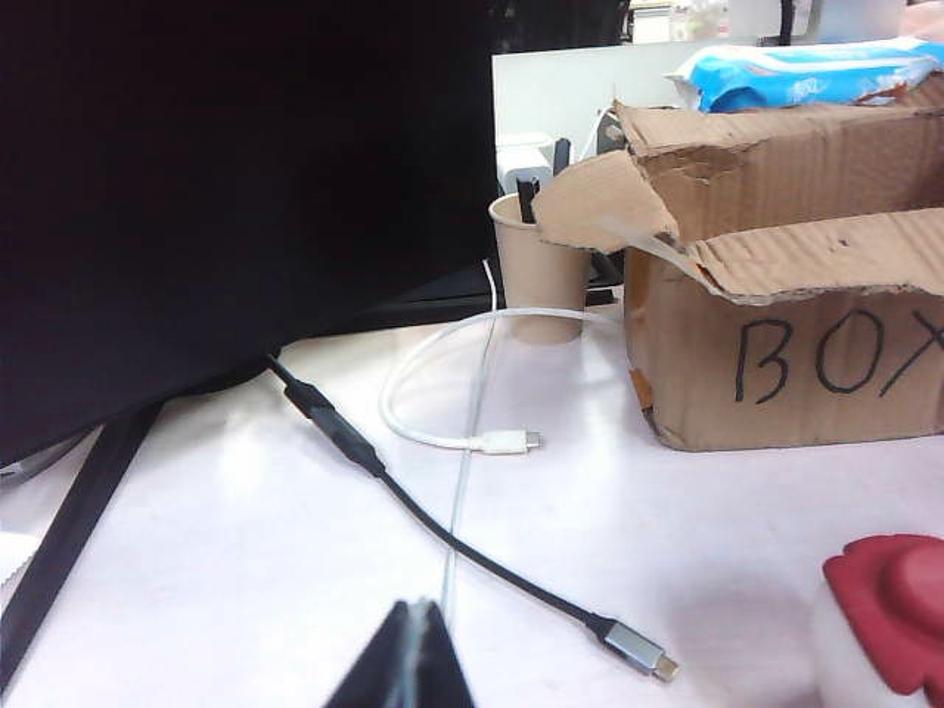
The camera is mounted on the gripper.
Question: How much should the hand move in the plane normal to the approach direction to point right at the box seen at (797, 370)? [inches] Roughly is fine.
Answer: 7 in to the right, then 4 in down.

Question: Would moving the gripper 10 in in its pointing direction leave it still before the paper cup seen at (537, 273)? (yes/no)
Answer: Yes.

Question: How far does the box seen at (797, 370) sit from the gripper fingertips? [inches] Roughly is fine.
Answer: 12 in.

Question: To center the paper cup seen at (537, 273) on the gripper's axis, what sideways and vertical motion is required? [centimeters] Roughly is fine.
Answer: 4 cm to the right, then 9 cm down.

